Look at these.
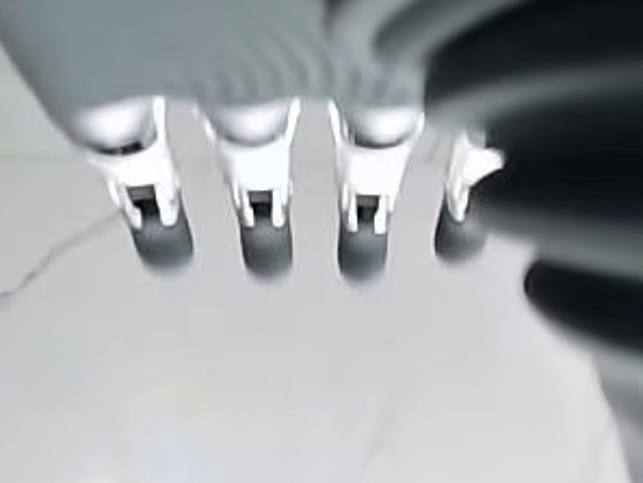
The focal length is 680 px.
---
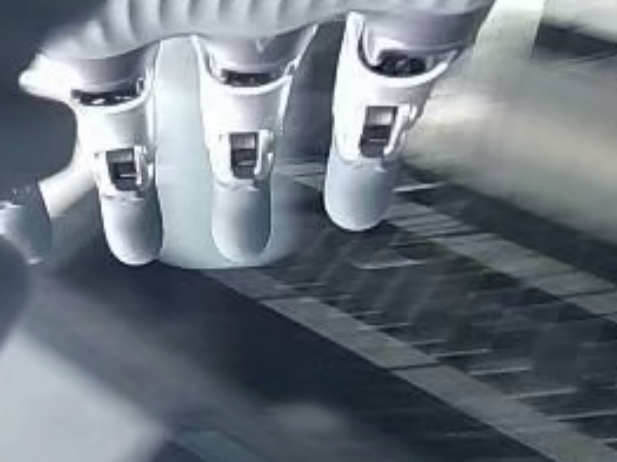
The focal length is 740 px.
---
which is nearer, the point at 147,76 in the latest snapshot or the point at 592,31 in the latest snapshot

The point at 147,76 in the latest snapshot

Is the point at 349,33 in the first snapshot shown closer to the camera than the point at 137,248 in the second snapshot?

Yes

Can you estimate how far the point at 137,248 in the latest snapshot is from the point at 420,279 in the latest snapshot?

Approximately 22.4 cm

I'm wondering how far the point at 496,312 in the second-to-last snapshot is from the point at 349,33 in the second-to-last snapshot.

Approximately 91.4 cm

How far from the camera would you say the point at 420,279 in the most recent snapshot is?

Approximately 38.9 cm

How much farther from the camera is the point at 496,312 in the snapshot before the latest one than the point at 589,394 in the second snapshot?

57.8 cm

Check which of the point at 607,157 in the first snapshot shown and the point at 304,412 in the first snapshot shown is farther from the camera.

The point at 304,412 in the first snapshot shown

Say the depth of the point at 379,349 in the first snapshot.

Approximately 87.3 cm

